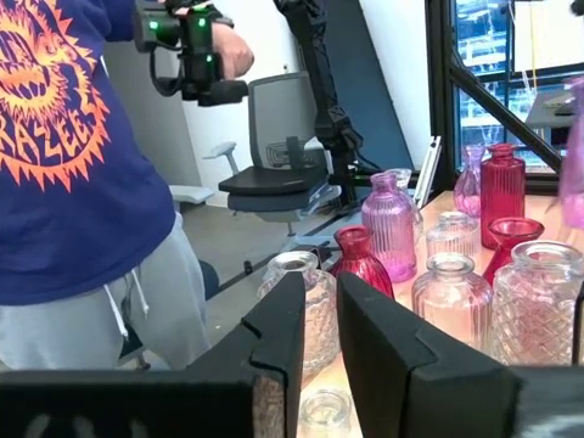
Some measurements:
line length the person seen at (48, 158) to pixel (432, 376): 0.55 meters
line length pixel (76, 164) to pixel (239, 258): 2.31 meters
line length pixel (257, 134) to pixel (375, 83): 1.45 meters
